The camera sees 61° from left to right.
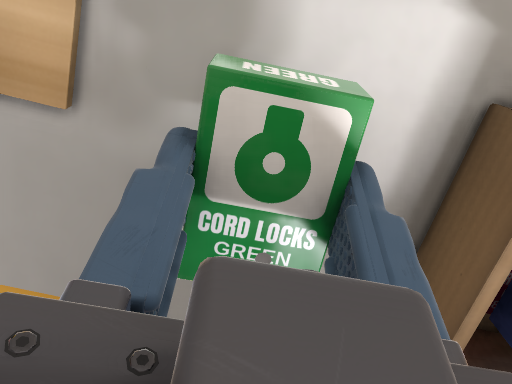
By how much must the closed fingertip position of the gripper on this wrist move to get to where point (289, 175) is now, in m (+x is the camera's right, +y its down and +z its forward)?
(0.007, 0.000, -0.017)

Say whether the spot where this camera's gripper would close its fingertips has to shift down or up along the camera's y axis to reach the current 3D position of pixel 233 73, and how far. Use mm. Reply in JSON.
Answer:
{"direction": "up", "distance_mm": 29}

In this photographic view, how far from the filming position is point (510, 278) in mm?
249

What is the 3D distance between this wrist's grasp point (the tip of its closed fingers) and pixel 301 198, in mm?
20

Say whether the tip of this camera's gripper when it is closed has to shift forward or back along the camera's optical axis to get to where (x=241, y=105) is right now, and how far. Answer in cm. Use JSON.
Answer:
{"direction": "back", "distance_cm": 2.7}

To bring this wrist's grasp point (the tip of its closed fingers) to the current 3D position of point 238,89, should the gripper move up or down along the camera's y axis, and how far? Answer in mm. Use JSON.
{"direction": "up", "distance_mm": 25}

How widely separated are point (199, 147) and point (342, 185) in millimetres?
48

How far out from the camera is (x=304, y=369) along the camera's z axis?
45 mm

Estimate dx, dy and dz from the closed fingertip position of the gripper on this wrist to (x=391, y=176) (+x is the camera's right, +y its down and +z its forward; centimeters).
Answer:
(7.6, -0.4, 9.6)

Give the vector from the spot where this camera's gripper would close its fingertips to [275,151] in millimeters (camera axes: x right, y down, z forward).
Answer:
(3, -7, -21)

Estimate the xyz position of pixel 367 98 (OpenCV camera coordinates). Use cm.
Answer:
(3.4, -2.8, 13.0)

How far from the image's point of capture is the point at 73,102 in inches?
9.19

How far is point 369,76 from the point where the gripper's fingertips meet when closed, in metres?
0.11

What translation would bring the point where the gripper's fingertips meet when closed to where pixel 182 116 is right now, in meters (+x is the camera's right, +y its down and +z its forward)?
(-0.044, -0.036, 0.080)

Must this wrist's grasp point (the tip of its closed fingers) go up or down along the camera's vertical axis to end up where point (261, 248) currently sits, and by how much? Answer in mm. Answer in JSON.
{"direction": "down", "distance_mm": 25}

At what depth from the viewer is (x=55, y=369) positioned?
62mm

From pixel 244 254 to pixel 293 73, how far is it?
0.06 m

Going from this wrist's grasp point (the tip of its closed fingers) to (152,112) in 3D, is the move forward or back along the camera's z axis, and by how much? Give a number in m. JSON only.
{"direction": "forward", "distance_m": 0.078}

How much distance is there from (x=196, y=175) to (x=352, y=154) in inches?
1.99

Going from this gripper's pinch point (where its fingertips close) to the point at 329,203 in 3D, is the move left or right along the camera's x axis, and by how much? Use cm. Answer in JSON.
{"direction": "right", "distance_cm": 2.1}
